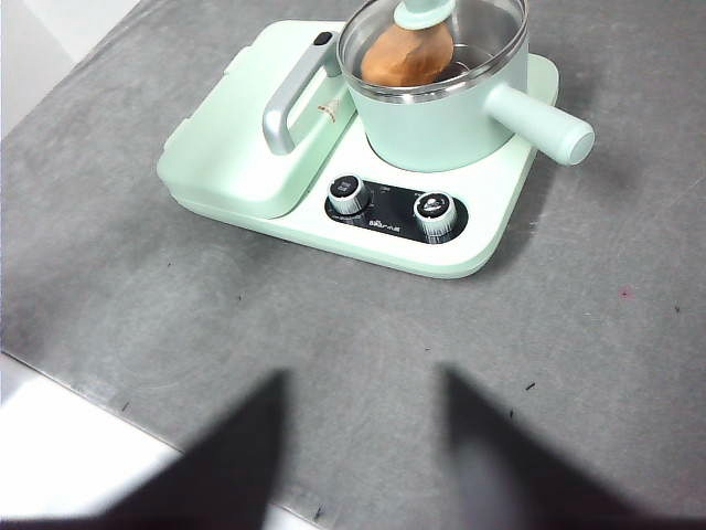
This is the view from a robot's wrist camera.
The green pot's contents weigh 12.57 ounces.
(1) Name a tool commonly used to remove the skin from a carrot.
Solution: A vegetable peeler
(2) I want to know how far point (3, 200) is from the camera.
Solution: 70.9 cm
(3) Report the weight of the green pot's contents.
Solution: The contents of the green pot weigh 12.57 ounces.
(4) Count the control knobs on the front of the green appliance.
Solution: There are two control knobs.
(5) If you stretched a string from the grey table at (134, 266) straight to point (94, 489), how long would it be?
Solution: 23.6 cm
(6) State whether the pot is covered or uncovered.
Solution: The pot is covered with a lid.
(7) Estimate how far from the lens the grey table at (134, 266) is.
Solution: 56.4 cm
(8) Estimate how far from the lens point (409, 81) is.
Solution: 41.9 cm
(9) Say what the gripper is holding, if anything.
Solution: Nothing
